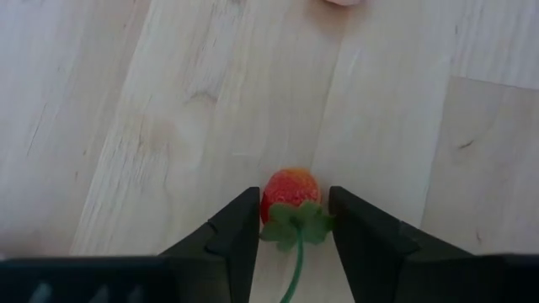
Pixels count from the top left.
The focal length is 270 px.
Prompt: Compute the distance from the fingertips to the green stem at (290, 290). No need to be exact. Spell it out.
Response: Three centimetres.

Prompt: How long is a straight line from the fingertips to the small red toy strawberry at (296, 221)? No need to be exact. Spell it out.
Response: One centimetre.

